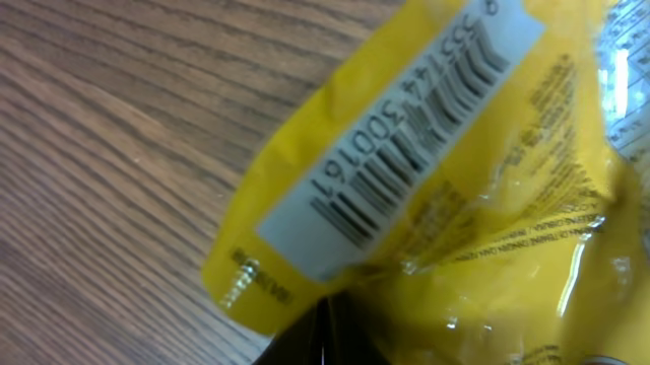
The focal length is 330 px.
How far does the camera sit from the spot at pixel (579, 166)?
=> 8.2 cm.
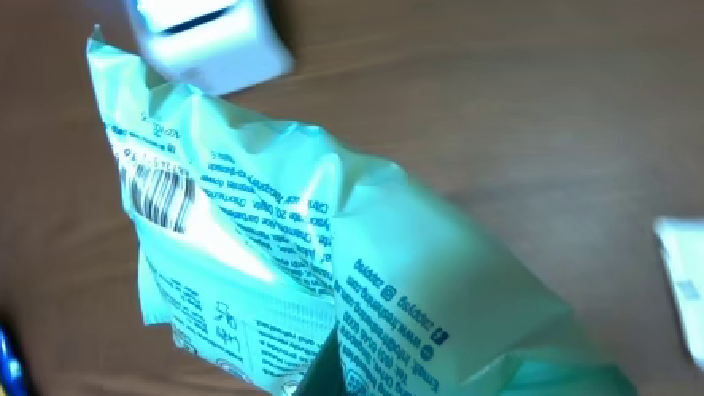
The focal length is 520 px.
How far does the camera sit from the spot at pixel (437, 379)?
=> 6.8 cm.
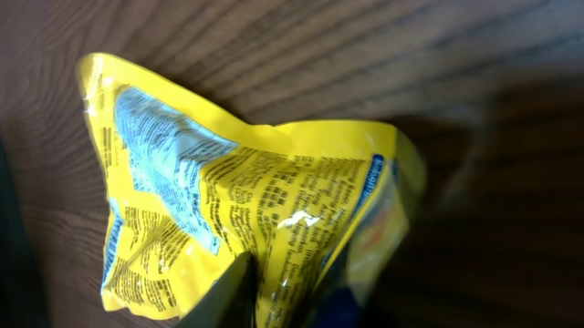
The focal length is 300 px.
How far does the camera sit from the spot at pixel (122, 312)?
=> 20.2 cm.
